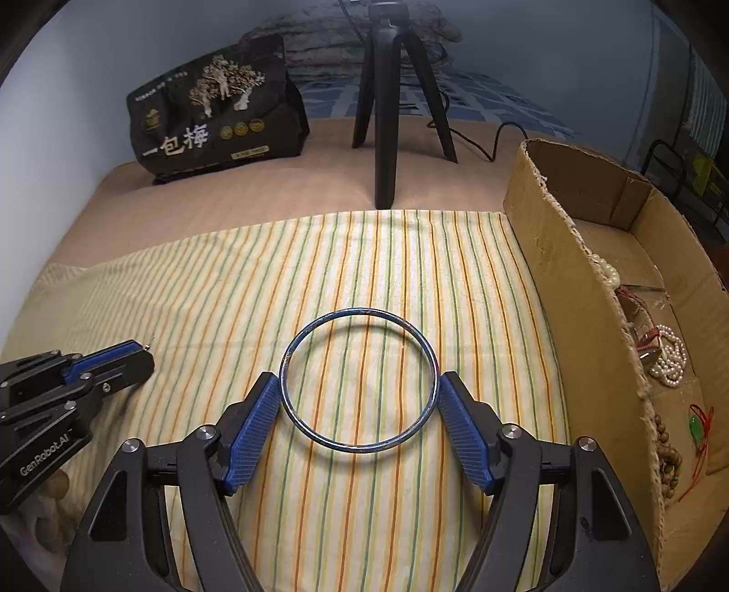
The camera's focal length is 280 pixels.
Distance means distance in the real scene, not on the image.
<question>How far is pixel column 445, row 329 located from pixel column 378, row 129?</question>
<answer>Around 15.6cm</answer>
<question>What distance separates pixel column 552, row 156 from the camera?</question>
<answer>Around 14.7cm</answer>
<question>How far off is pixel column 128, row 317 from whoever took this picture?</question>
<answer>Around 15.4cm</answer>
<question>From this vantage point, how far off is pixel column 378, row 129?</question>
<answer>Around 18.5cm</answer>
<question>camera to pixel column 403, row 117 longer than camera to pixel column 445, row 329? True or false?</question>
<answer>True</answer>
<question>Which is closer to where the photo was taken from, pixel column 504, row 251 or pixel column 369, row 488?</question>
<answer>Pixel column 369, row 488</answer>
